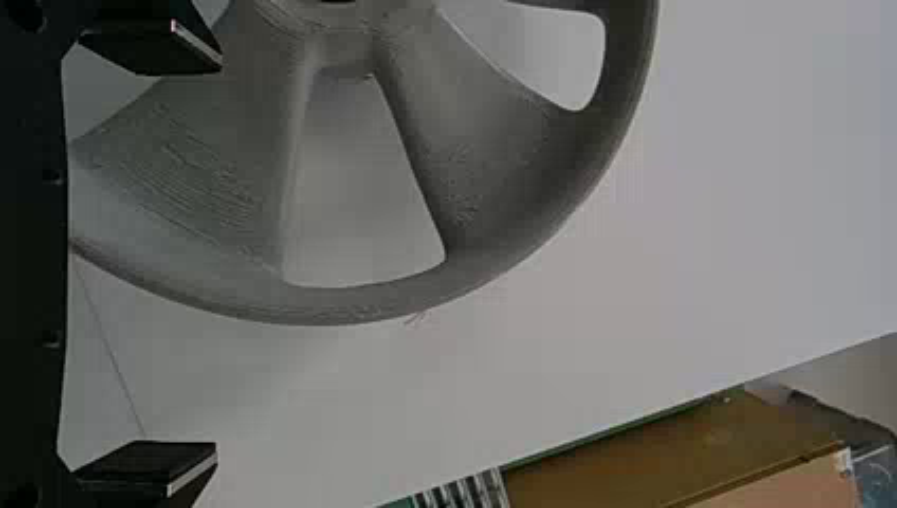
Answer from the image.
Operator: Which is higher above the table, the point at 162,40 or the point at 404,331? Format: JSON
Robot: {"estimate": "point at 162,40"}
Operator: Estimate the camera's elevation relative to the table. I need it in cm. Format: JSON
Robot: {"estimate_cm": 28.9}
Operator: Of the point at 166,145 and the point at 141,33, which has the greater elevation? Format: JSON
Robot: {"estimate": "point at 141,33"}
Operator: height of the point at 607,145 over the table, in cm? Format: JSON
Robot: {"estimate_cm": 9.1}
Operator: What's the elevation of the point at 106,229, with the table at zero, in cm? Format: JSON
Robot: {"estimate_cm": 11.7}
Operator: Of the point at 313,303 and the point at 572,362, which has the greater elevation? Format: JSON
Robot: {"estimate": "point at 313,303"}
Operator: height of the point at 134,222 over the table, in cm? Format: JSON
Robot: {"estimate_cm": 10.8}
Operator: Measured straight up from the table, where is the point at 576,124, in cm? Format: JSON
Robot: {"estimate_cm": 7.6}
